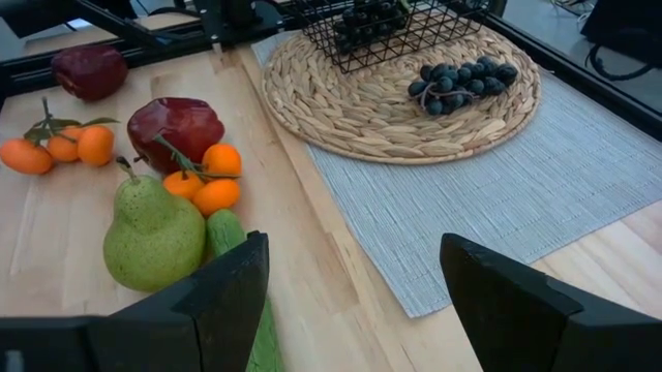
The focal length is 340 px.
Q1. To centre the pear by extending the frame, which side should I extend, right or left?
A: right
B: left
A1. B

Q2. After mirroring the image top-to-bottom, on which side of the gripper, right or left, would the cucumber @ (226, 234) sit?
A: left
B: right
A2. A

